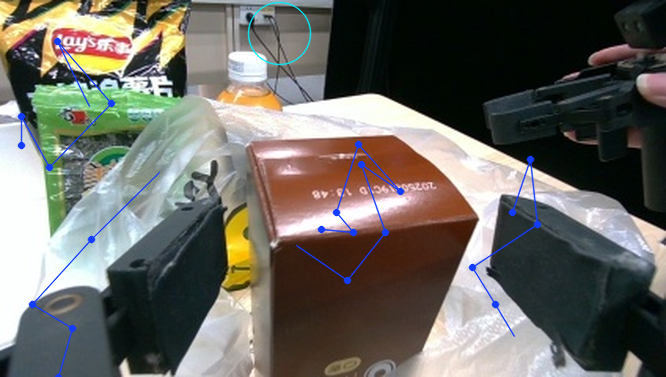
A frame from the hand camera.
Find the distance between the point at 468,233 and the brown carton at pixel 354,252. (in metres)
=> 0.032
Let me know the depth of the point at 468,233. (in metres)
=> 0.088
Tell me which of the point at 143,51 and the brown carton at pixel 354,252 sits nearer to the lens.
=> brown carton at pixel 354,252
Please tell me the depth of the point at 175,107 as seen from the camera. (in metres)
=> 0.173
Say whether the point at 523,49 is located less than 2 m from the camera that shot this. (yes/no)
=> yes
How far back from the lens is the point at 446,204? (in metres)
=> 0.087
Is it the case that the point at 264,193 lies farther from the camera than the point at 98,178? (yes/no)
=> no
